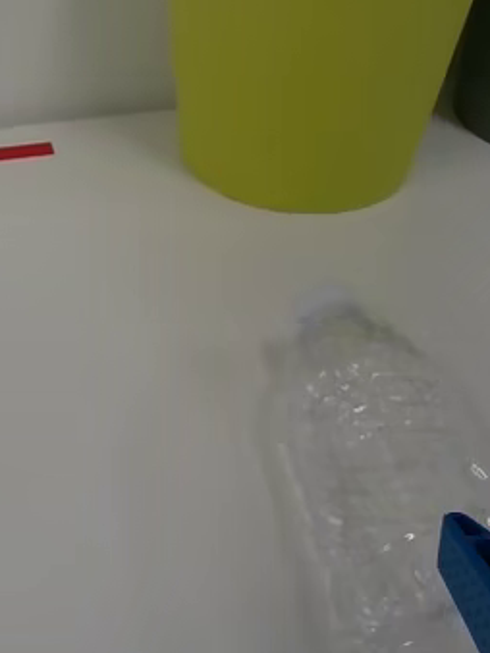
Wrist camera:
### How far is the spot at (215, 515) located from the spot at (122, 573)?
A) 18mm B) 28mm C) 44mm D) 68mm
C)

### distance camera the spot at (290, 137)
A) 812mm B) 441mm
B)

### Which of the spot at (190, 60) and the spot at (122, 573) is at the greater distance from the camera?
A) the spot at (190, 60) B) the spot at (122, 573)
A)

